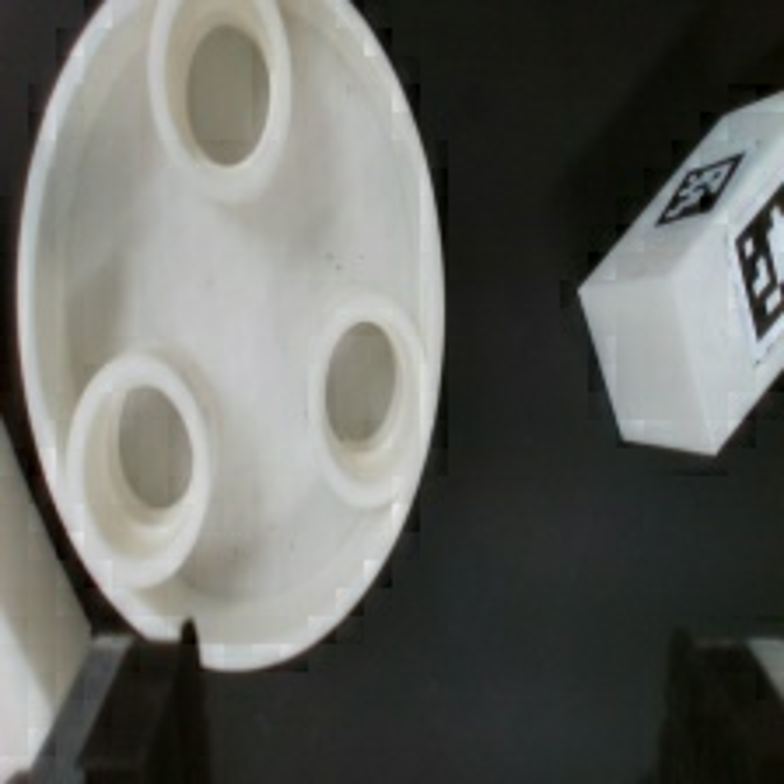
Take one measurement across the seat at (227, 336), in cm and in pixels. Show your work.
Actual size ≈ 10.0 cm
Edge pixels: (19, 336), (442, 336)
Apparent size = 442 - 19 = 423 px
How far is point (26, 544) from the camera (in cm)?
14.7
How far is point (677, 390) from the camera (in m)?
0.17
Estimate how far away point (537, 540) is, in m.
0.19
